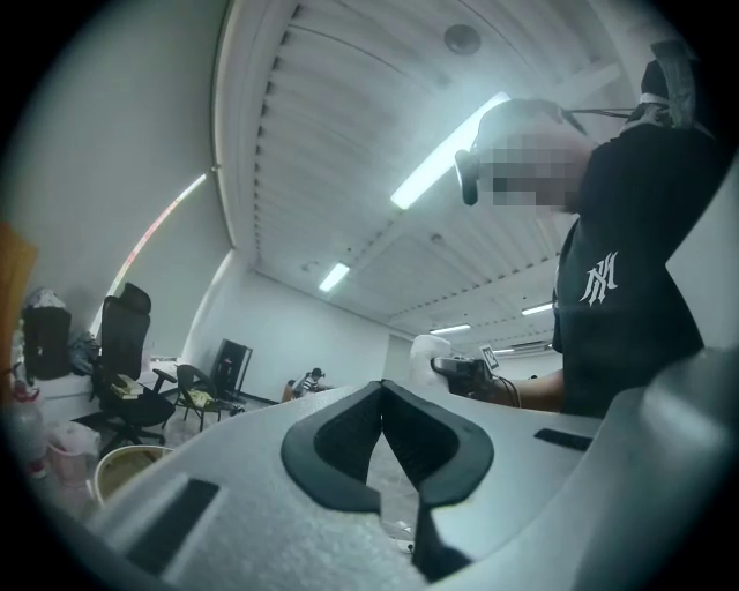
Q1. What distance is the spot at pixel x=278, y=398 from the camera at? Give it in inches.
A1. Depth: 127.8 in.

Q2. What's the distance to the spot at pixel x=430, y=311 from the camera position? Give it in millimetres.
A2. The spot at pixel x=430, y=311 sits about 3944 mm away.

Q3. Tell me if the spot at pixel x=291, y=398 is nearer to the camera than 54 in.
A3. nope

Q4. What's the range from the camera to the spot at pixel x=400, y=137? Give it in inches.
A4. Estimated at 48.2 in.

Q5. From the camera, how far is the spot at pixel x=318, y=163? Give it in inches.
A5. Roughly 61.2 in from the viewpoint.

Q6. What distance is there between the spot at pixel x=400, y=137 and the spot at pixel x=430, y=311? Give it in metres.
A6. Somewhere around 3.411 m.

